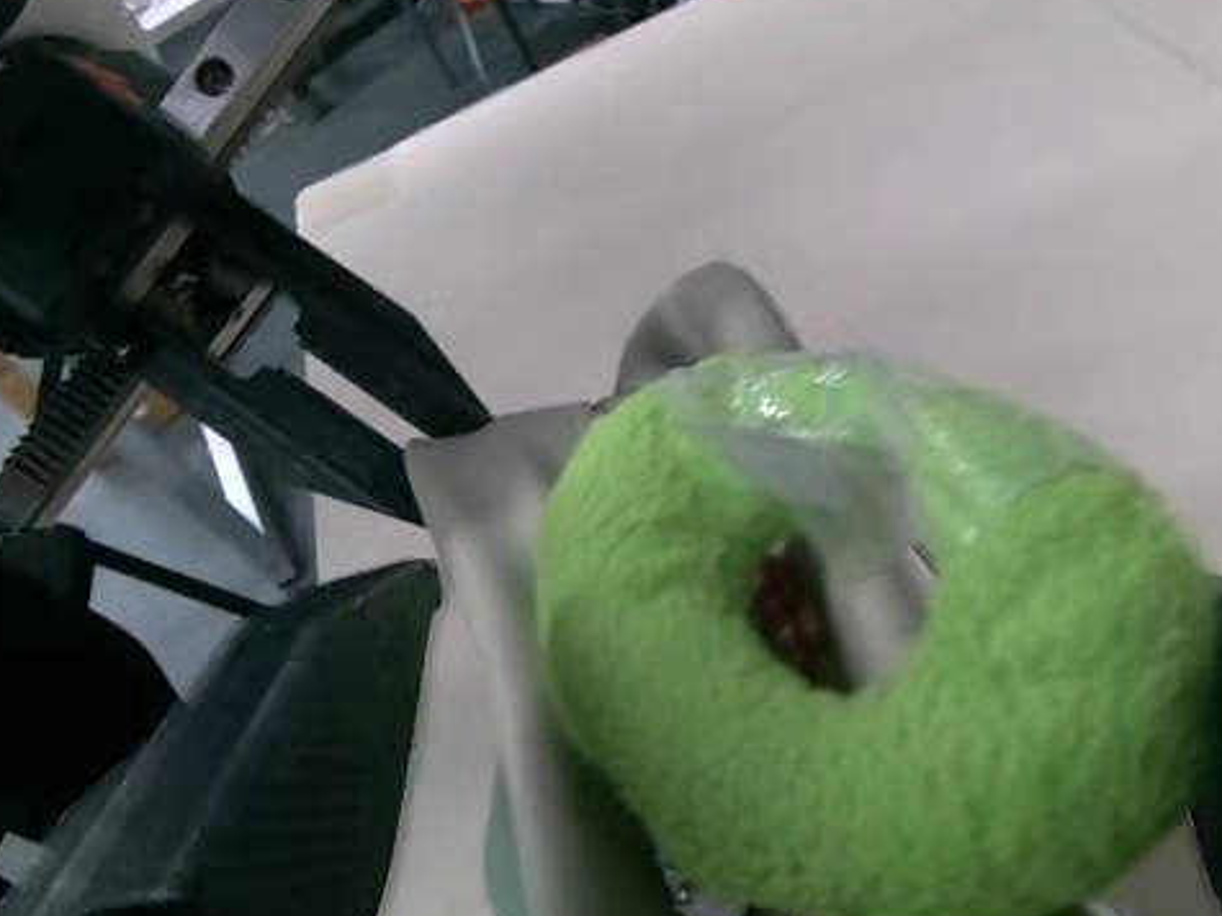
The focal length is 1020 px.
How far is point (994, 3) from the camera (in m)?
0.472
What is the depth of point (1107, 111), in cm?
39.3
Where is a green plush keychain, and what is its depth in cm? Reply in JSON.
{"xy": [968, 793], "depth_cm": 7.9}
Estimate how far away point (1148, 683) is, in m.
0.079
